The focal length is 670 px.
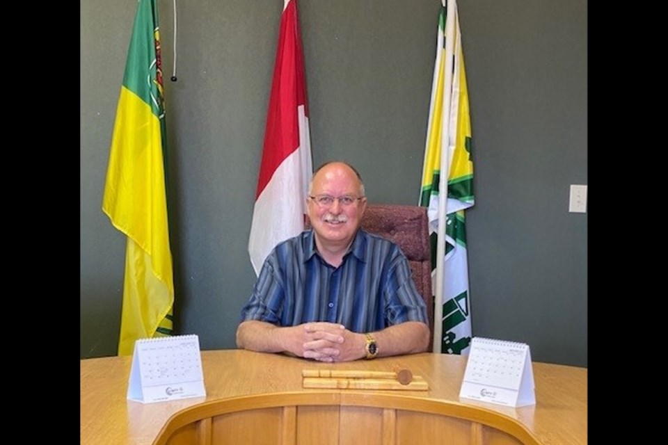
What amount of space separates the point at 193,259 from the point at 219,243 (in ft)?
0.42

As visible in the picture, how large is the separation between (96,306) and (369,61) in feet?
5.02

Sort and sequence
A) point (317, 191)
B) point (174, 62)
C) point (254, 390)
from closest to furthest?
point (254, 390) < point (317, 191) < point (174, 62)

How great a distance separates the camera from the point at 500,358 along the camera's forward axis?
56.9 inches

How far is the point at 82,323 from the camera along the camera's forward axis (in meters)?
2.78

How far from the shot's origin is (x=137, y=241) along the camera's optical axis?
2572 millimetres

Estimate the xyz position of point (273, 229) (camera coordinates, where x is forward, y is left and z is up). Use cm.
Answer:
(268, 24, -3)

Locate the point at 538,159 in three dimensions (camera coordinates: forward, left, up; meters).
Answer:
(2.85, -0.87, 0.27)

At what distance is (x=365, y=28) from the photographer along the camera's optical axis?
9.34 feet

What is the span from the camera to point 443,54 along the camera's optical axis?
2.73 metres

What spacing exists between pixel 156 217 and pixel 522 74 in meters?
1.62

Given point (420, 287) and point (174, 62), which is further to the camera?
point (174, 62)

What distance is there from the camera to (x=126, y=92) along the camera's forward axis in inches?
101

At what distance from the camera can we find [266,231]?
2.69 meters

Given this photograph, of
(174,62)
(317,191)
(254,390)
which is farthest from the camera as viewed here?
(174,62)

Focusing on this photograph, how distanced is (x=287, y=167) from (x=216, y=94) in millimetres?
466

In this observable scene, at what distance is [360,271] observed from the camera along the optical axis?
2150mm

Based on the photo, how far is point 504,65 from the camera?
2.84 m

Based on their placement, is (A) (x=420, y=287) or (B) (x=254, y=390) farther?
(A) (x=420, y=287)

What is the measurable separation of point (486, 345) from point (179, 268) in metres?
1.70

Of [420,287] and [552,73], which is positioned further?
[552,73]

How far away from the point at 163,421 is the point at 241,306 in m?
1.63

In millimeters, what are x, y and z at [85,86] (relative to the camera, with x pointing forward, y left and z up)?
(2742, 1013, 555)
